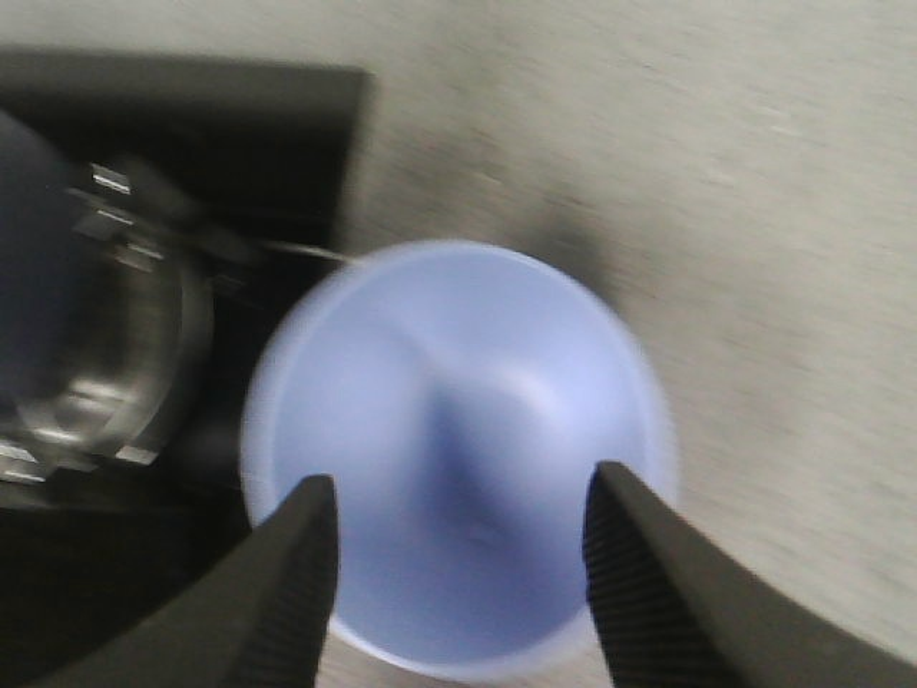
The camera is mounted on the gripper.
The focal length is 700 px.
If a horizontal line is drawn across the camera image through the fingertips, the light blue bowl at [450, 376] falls above it.
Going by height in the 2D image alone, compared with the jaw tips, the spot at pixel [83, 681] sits lower.
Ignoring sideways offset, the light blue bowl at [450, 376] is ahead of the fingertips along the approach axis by 18.7 centimetres.
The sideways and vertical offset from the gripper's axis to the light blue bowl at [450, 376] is 0.4 centimetres left and 5.9 centimetres down.
